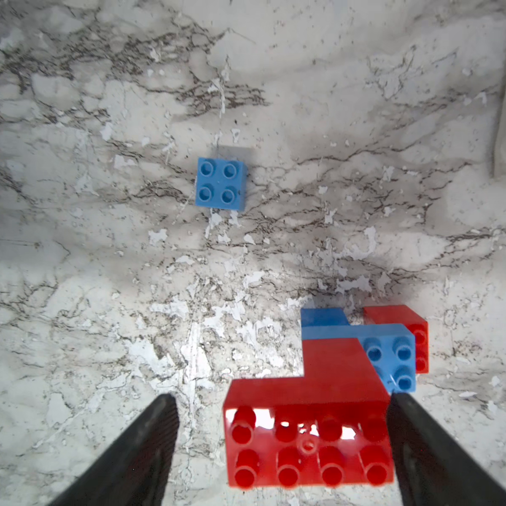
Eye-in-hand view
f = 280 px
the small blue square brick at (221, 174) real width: 1.4 inches
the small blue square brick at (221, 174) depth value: 7.8 inches
